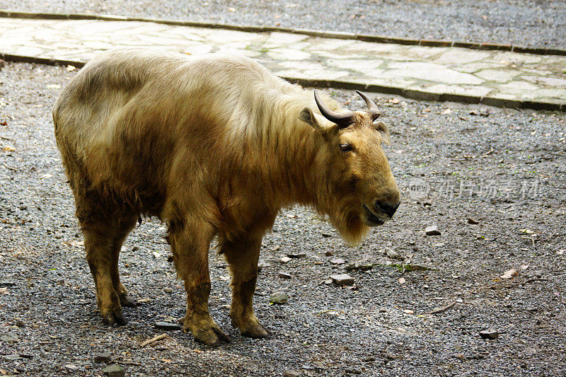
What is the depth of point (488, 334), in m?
9.008
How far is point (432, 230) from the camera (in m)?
12.117
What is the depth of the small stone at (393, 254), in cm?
1142.2
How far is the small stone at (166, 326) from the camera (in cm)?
908.6
